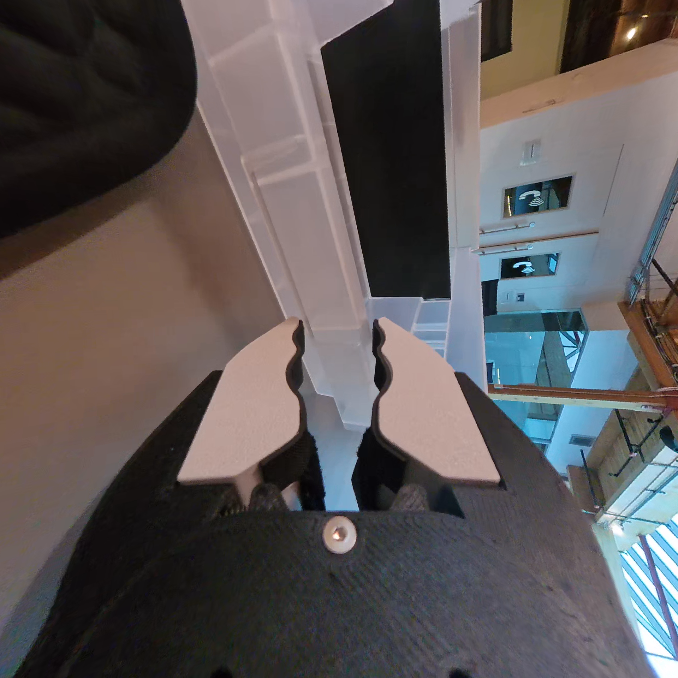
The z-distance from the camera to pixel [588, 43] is 165.4 in.
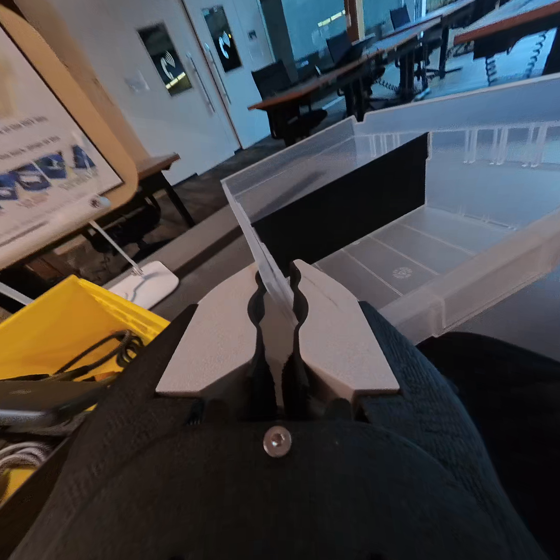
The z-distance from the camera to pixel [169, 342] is 3.0 in.
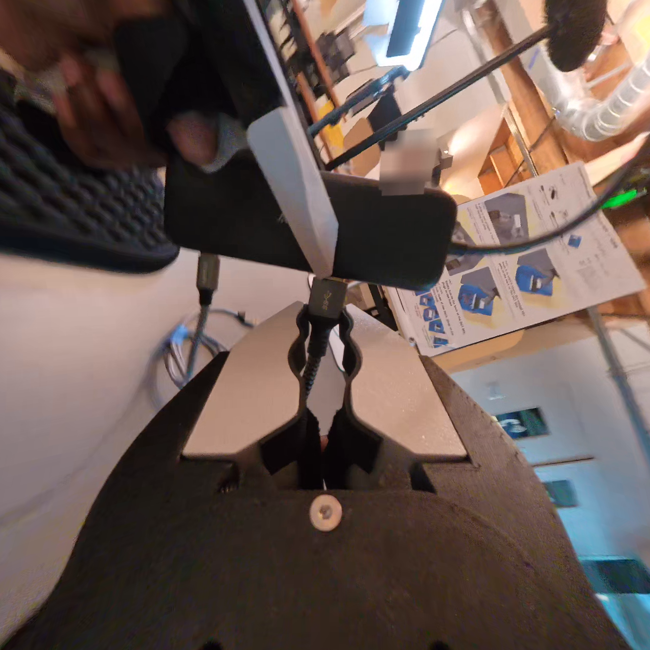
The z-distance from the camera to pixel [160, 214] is 9.7 in.
